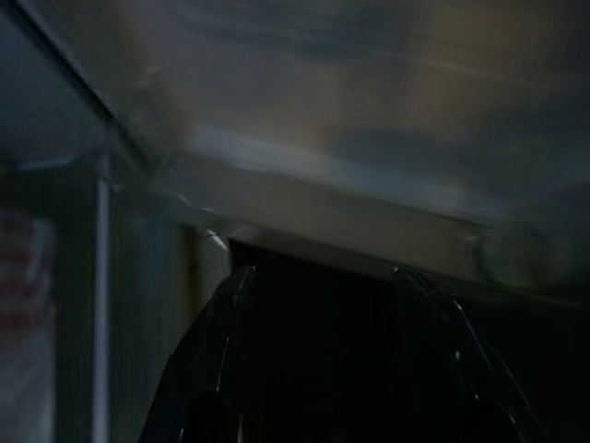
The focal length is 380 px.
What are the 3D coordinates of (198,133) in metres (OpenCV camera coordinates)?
(-0.098, -0.086, 0.368)

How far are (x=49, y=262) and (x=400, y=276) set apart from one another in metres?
0.340

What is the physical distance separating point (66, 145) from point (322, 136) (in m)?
0.247

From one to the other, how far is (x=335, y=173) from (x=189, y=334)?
30.3 centimetres

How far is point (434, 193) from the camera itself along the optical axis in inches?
14.27

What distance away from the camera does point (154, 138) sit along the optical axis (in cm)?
35.8

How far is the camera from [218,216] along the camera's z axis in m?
0.354

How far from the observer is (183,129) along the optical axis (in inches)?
14.38

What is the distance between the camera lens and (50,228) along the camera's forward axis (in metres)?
0.346

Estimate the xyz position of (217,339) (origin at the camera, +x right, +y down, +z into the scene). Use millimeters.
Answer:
(-16, 24, 76)

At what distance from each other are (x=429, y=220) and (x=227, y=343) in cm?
31.9

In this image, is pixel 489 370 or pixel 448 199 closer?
pixel 489 370

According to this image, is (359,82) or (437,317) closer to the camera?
(437,317)

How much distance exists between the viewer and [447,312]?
8.3 centimetres

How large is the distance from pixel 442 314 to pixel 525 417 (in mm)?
24

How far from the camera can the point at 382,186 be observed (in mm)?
365

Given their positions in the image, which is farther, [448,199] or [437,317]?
[448,199]

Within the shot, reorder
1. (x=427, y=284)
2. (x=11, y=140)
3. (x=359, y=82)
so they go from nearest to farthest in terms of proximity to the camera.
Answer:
(x=427, y=284) → (x=359, y=82) → (x=11, y=140)

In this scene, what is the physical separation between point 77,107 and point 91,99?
1.7 centimetres

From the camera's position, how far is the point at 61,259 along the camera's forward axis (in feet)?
1.124

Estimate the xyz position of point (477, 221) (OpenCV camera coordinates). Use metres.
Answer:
(0.173, 0.001, 0.360)

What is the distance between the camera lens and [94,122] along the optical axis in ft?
1.109

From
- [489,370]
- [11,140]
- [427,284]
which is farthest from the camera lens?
[11,140]
